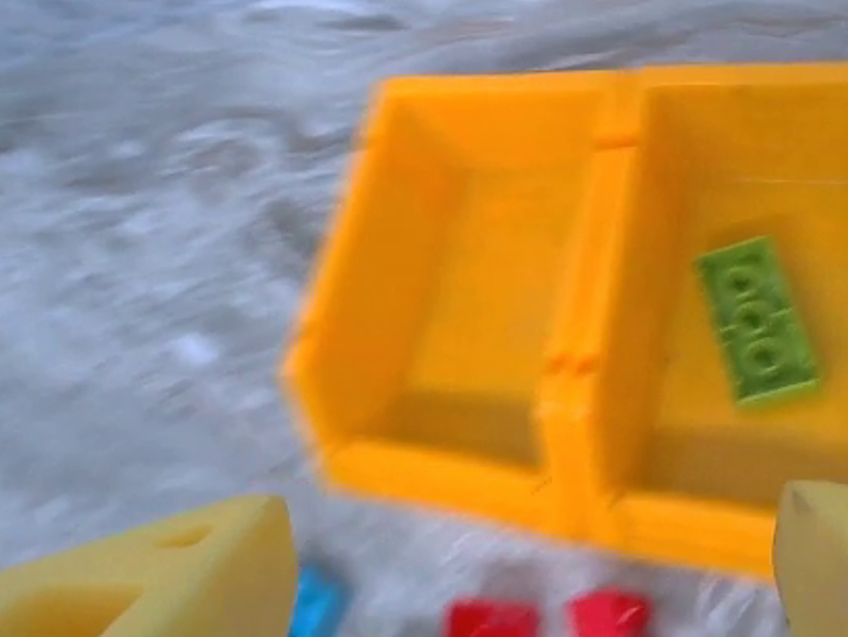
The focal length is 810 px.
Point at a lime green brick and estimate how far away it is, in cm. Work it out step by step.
Position in the image: (753, 313)
Opposite edges: (734, 244), (780, 397)
Apparent span = sqrt((780 - 734)^2 + (397 - 244)^2) = 160 px
True span ≈ 6.5 cm
Depth = focal length * true span / apparent span = 810 * 6.5 / 160 = 32.9 cm
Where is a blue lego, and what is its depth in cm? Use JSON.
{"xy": [321, 600], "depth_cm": 34.2}
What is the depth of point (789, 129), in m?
0.32
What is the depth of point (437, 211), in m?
0.40
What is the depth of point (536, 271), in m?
0.39
